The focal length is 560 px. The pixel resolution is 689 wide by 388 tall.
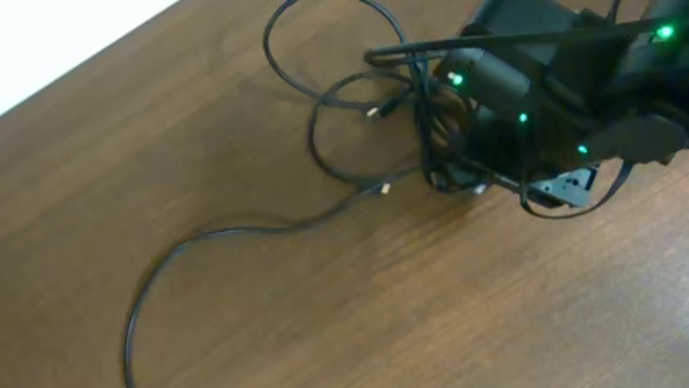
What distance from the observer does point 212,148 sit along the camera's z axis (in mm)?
607

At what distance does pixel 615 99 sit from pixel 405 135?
0.30 meters

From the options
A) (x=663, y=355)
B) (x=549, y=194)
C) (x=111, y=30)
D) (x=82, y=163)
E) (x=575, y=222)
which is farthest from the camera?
(x=111, y=30)

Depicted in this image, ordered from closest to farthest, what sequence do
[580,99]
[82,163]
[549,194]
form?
[580,99]
[549,194]
[82,163]

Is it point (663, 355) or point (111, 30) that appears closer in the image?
point (663, 355)

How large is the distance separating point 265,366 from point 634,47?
0.39 m

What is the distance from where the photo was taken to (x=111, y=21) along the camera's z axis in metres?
0.65

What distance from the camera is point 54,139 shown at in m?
0.62

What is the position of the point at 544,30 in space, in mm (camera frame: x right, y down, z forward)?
(109, -90, 337)

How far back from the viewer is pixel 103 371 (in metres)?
0.52

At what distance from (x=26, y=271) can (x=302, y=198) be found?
0.31 metres

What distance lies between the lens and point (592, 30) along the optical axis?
0.32 meters

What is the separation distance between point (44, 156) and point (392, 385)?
18.17 inches

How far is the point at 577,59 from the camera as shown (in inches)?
12.99

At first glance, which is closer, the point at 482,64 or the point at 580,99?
the point at 580,99

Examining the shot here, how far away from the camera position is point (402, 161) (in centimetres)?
58.7

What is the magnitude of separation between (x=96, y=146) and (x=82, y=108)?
58mm

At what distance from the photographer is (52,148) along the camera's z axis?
62.0 cm

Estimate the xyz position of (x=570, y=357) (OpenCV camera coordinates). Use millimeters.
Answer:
(193, 143, 510)

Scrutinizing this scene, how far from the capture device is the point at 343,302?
53.8cm

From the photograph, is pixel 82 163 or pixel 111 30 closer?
pixel 82 163

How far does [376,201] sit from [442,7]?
239 mm

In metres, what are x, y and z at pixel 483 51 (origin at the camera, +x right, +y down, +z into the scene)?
(0.080, -0.083, 0.352)
